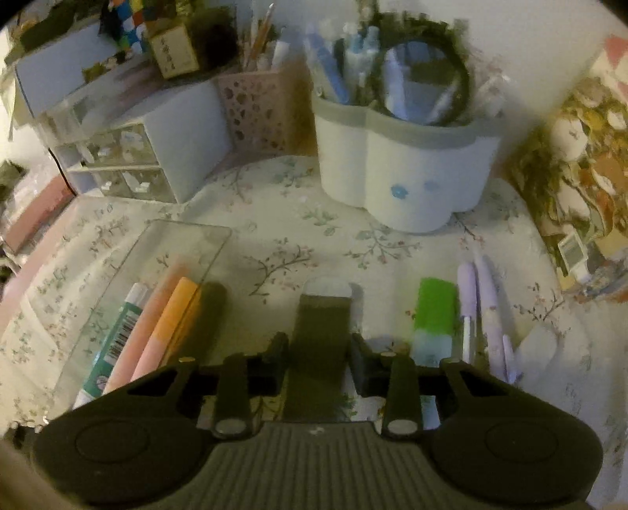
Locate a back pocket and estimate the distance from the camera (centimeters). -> I can't tell, because I don't see any back pocket.
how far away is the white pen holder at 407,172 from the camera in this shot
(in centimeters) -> approx. 16.8 centimeters
